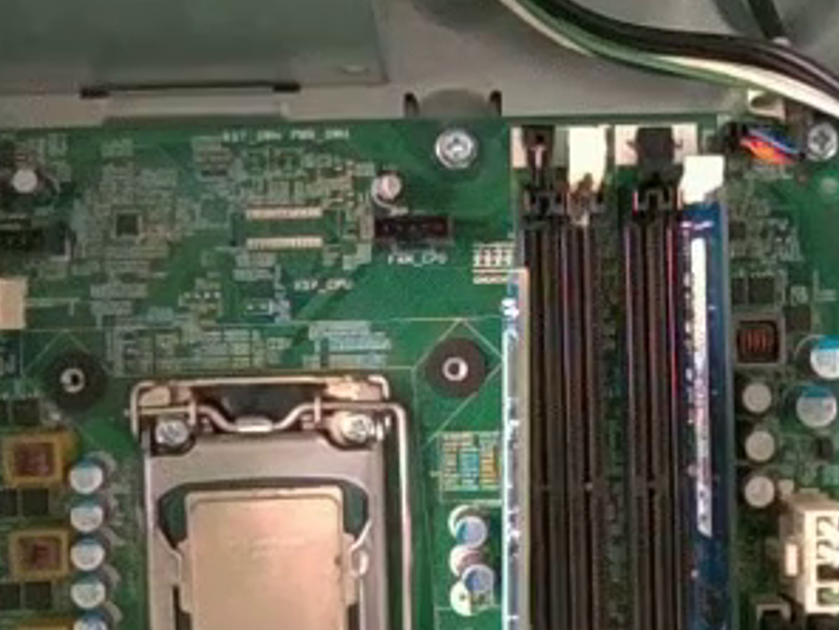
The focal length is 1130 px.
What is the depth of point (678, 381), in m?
0.215
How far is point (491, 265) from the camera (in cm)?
22.2
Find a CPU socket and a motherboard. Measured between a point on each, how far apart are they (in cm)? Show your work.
CPU socket: at (276, 475), depth ≈ 21.8 cm
Motherboard: at (120, 483), depth ≈ 21.8 cm
Difference across the image ≈ 3.0 cm
Depth difference = 21.8 - 21.8 = 0.0 cm
Straight-line distance = sqrt(difference across the image^2 + depth difference^2) = sqrt(3.0^2 + 0.0^2) = 3.0 cm
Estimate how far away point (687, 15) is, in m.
0.235
